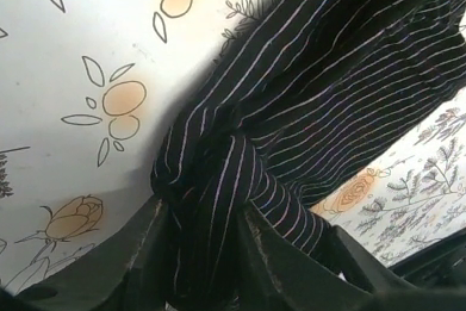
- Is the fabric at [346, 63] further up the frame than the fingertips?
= Yes.
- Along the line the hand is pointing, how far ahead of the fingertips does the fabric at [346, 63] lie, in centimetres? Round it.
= 3
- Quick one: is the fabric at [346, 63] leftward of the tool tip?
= No.
